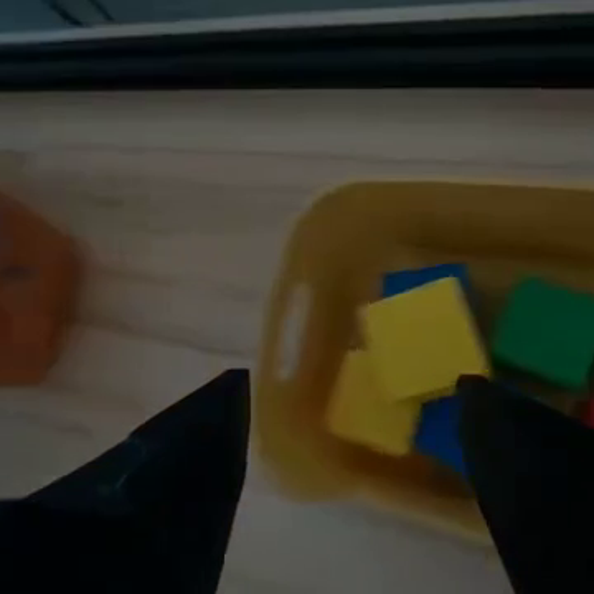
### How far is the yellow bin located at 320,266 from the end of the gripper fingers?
9.0 centimeters

